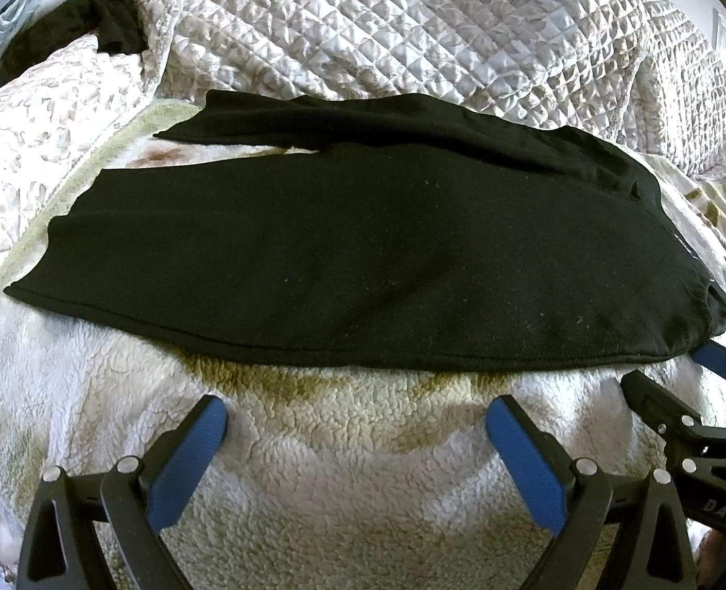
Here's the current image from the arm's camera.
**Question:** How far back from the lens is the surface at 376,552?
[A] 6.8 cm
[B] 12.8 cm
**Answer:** A

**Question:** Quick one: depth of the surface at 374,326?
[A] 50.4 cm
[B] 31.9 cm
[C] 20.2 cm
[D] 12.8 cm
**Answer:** D

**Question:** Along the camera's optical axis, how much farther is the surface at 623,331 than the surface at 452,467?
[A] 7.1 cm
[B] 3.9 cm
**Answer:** B

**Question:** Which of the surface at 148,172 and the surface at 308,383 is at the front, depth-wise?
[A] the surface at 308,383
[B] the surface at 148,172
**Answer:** A

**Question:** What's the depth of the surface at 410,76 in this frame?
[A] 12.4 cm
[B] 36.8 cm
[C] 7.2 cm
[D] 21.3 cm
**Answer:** B

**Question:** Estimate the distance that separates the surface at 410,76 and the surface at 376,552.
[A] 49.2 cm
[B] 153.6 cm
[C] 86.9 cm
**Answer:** A

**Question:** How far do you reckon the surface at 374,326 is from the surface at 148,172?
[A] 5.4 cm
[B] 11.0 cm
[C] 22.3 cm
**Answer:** C

